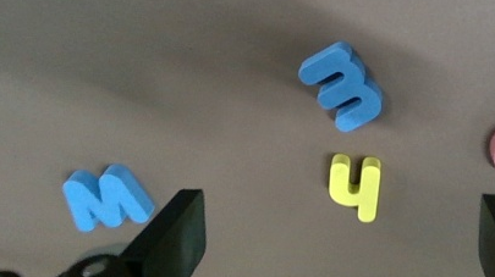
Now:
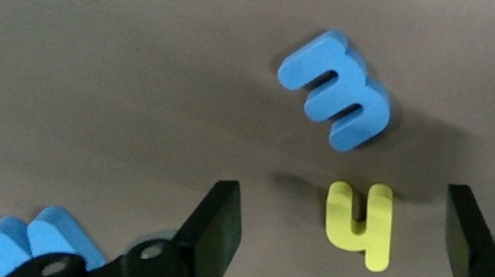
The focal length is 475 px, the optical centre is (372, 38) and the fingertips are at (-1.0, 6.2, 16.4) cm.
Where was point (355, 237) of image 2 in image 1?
[350, 196]
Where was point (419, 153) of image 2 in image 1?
[402, 133]
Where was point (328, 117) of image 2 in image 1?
[334, 106]
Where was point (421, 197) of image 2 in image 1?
[402, 165]
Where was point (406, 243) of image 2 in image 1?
[389, 201]
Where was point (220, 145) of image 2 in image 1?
[249, 122]
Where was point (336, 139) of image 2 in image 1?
[340, 123]
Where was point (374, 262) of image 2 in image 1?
[364, 215]
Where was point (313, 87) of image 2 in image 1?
[324, 83]
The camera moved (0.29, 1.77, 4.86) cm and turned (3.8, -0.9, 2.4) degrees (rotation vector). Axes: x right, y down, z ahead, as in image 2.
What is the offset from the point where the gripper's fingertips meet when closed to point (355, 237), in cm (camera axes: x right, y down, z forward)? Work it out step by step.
Match in image 1: (350, 196)
Lens distortion: small
With the camera's turn undone = (350, 196) rotated by (-3.8, 0.9, -2.4) degrees = (364, 232)
Disparity in x = 364 − 355 = 9 px, too small to triangulate
Depth ≈ 17.0 cm
Right of the camera = (x − centre x) × depth / focal length = (355 − 372) × 17.0 / 475 = -0.6 cm
Down from the camera = (y − centre y) × depth / focal length = (237 − 38) × 17.0 / 475 = 7.1 cm
From the fingertips = (right, down, depth) − fingertips = (-0.6, 7.1, 17.0) − (-1.0, 6.2, 16.4) = (0.4, 0.9, 0.6) cm
Would the fingertips close on that exact spot? maybe
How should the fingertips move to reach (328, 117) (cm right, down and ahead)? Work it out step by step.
Match in image 1: (334, 106)
Lens distortion: small
With the camera's turn undone = (334, 106) rotated by (-3.8, 0.9, -2.4) degrees = (345, 140)
Disparity in y = 140 − 117 = 23 px
Pixels from centre = 140 − 38 = 102 px
Depth = (focal length × move down − pixels from centre × move ahead) / disparity = (475 × 1.77 − 102 × 4.86) / 23 = (840.75 − 495.72) / 23 = 345.03 / 23 = 15.0 cm
Right of the camera = (x − centre x) × depth / focal length = (328 − 372) × 15.0 / 475 = -1.4 cm
Down from the camera = (y − centre y) × depth / focal length = (117 − 38) × 15.0 / 475 = 2.5 cm
From the fingertips = (right, down, depth) − fingertips = (-1.4, 2.5, 15.0) − (-1.0, 6.2, 16.4) = (-0.4, -3.7, -1.4) cm
Would the fingertips close on that exact spot? no
